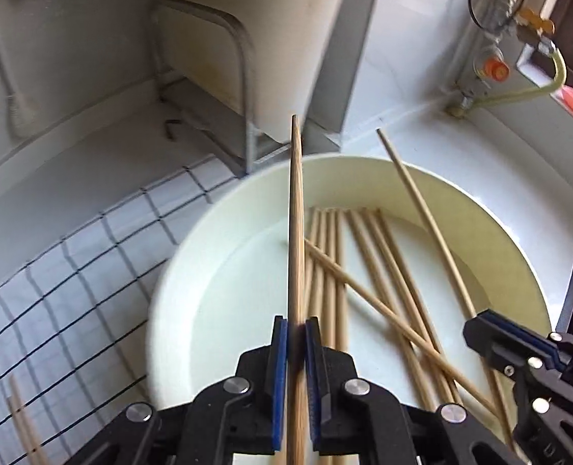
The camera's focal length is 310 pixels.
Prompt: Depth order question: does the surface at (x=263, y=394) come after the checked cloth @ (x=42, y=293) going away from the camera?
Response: No

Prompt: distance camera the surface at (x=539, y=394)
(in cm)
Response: 8.3 cm

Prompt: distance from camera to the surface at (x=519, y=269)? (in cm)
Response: 20.9 cm

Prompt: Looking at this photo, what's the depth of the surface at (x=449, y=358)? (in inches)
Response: 8.3 in

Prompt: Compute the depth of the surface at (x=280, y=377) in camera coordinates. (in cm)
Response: 8.3 cm

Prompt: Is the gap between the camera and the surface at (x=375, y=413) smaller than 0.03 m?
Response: No

